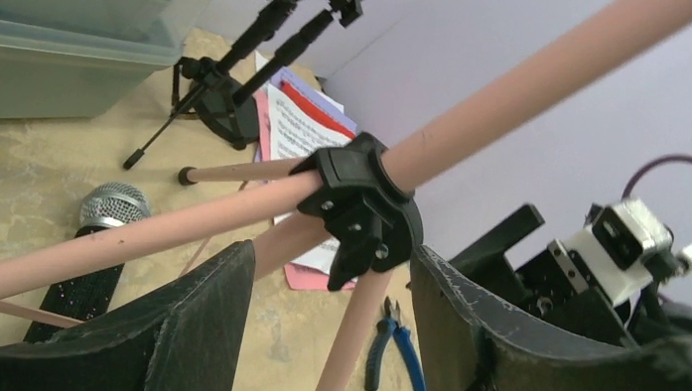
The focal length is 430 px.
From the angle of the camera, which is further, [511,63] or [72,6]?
[511,63]

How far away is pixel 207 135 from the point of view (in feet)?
1.696

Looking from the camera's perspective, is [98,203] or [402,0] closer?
[98,203]

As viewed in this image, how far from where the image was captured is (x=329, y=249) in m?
0.580

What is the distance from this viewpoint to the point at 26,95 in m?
0.317

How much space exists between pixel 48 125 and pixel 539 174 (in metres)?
0.653

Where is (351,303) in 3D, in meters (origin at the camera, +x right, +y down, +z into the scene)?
(0.003, 0.047, 0.191)

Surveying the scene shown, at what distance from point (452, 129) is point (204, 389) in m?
0.113

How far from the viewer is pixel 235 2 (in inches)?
23.89

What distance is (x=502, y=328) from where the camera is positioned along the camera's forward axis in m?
0.076

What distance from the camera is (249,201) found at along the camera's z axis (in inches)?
6.21

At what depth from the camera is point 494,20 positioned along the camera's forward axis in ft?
2.362

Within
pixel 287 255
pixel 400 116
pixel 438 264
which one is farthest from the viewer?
pixel 400 116

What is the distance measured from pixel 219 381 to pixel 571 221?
0.672m

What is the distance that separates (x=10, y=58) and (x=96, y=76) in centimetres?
6.8

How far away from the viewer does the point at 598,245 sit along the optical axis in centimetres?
32.7

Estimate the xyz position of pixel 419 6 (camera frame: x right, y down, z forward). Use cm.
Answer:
(13.9, -35.8, 79.4)

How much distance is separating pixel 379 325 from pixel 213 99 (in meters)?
0.369

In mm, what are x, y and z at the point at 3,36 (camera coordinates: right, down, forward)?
(-201, -93, 248)

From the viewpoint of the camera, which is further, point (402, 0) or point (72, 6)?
point (402, 0)

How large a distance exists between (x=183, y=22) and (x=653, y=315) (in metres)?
0.445

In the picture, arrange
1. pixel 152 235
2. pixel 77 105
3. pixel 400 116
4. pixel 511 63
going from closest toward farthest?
pixel 152 235 < pixel 77 105 < pixel 511 63 < pixel 400 116

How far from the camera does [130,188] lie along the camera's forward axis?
34.8cm
